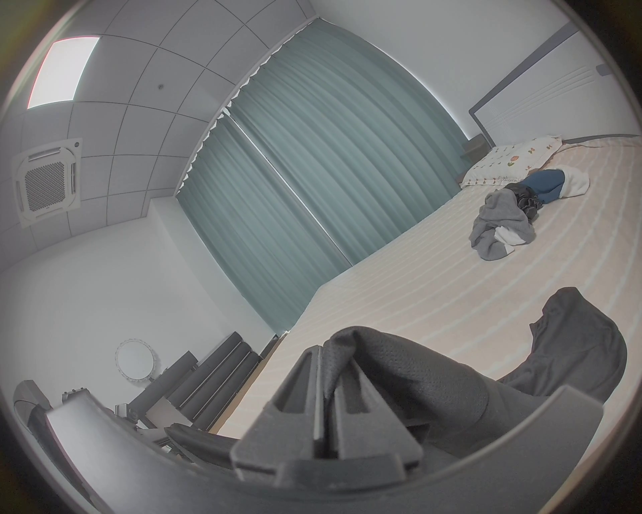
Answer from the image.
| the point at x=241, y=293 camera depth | 2.472m. |
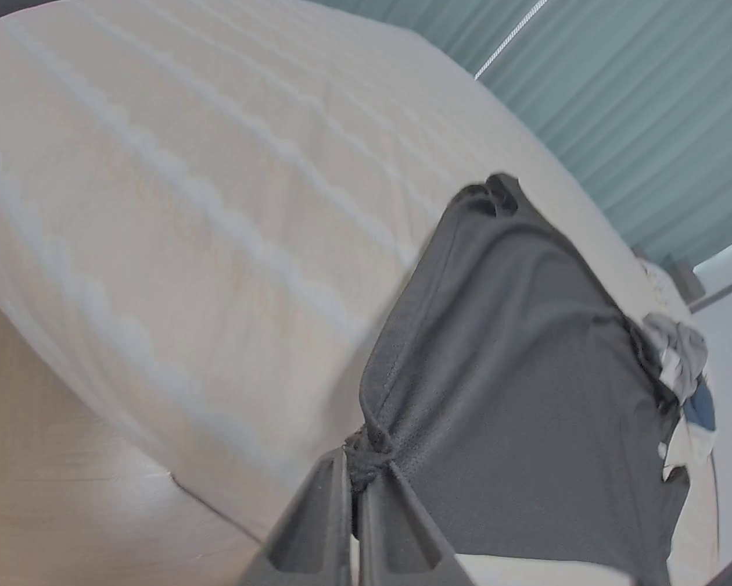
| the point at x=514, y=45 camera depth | 1.105m. |
